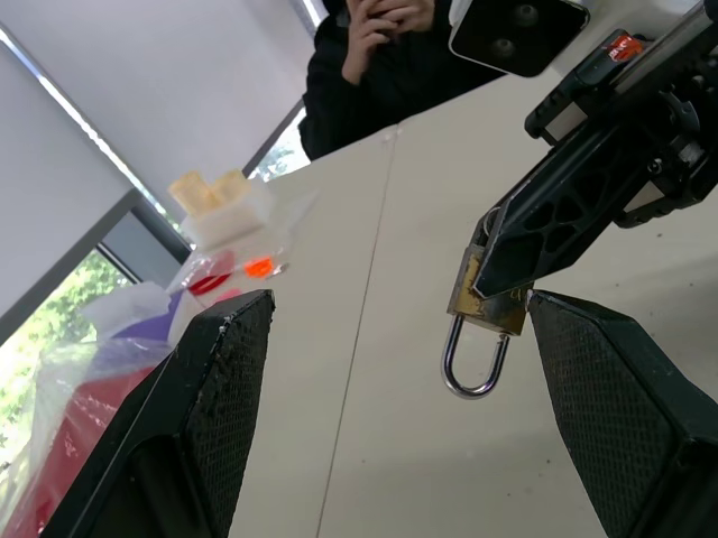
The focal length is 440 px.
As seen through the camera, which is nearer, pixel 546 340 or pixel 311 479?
pixel 546 340

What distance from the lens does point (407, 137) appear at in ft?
2.267

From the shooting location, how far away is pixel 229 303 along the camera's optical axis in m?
0.089

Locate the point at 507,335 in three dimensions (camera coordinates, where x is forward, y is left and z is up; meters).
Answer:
(0.135, -0.045, -0.020)

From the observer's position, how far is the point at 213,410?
66mm

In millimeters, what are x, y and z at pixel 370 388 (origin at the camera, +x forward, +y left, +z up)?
(316, -8, -85)

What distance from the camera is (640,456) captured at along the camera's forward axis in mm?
63

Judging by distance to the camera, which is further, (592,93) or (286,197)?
(286,197)

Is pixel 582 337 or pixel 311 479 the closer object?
pixel 582 337

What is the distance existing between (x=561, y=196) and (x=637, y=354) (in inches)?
2.71

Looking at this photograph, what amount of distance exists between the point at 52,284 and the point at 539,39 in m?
0.817

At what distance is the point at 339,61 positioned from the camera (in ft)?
2.960

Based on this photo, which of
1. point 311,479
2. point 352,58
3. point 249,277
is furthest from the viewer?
point 352,58

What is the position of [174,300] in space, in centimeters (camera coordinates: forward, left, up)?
(43.7, 18.3, -3.0)

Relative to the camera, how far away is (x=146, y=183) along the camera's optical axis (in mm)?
937

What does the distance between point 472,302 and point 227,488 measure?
8.1 centimetres

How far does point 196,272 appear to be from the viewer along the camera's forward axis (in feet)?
2.267

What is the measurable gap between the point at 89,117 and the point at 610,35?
1.004 m

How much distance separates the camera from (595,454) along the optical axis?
0.075m

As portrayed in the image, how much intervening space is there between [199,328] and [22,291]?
0.796 meters

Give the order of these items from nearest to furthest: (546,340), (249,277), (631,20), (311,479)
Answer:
(546,340) → (631,20) → (311,479) → (249,277)

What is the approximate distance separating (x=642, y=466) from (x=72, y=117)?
1050 mm

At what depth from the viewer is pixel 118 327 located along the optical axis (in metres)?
0.387
